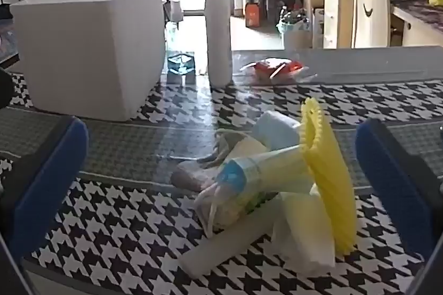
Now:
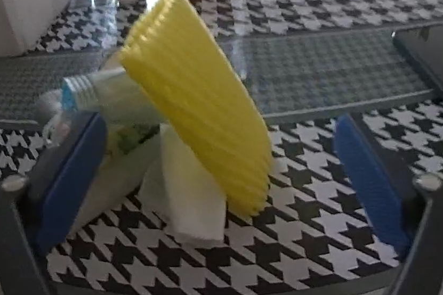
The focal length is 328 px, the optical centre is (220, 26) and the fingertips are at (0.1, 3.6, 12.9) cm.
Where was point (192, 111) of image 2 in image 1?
[336, 185]
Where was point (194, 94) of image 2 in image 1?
[334, 173]
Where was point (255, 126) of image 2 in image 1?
[351, 195]
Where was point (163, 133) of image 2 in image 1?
[284, 199]
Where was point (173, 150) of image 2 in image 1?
[295, 210]
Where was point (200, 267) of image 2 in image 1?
[311, 289]
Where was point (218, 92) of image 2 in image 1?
[341, 173]
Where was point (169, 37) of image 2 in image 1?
[323, 138]
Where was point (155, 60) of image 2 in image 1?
[322, 153]
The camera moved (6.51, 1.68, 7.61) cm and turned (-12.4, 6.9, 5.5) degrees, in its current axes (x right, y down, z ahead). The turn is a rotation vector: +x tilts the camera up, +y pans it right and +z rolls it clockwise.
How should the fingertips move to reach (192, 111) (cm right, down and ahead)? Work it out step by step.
In image 1: (336, 185)
Lens distortion: too large to triangulate
Depth ≈ 12.9 cm
Right of the camera = (x - centre x) · depth / focal length = (192 - 220) · 12.9 / 328 = -1.1 cm
Down from the camera = (y - centre y) · depth / focal length = (111 - 26) · 12.9 / 328 = 3.3 cm
From the fingertips = (right, down, depth) - fingertips = (-1.1, 3.3, 12.9) - (0.1, 3.6, 12.9) = (-1.2, -0.3, 0.0) cm
If I closed now, would that point be between the fingertips? yes
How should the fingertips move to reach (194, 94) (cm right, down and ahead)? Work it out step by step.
In image 1: (334, 173)
Lens distortion: too large to triangulate
Depth ≈ 13.2 cm
Right of the camera = (x - centre x) · depth / focal length = (194 - 220) · 13.2 / 328 = -1.0 cm
Down from the camera = (y - centre y) · depth / focal length = (94 - 26) · 13.2 / 328 = 2.7 cm
From the fingertips = (right, down, depth) - fingertips = (-1.0, 2.7, 13.2) - (0.1, 3.6, 12.9) = (-1.1, -0.9, 0.3) cm
If I closed now, would that point be between the fingertips? yes
